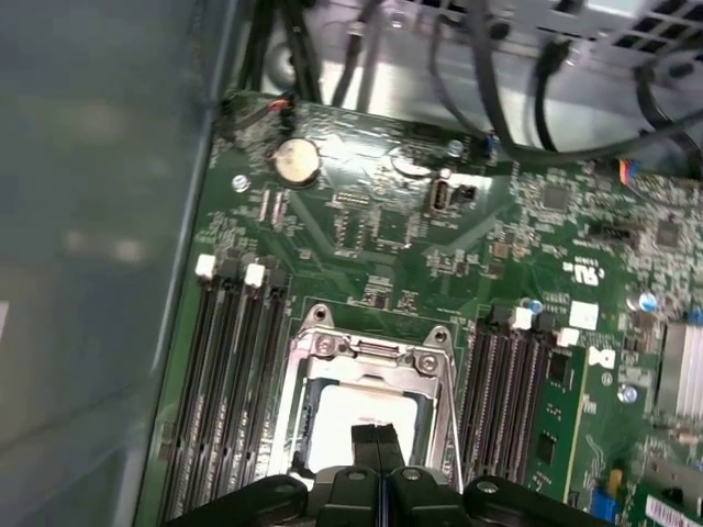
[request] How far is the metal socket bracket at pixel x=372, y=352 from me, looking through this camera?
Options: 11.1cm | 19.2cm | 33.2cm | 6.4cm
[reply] 19.2cm
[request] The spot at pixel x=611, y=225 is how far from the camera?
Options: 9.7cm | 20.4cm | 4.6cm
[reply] 20.4cm
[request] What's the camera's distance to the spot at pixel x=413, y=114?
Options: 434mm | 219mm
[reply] 219mm
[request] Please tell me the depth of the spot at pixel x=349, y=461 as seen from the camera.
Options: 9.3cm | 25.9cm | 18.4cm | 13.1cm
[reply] 18.4cm
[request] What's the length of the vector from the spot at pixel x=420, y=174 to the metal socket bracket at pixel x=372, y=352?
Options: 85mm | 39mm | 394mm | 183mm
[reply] 85mm
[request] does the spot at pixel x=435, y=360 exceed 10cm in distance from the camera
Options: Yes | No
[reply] Yes
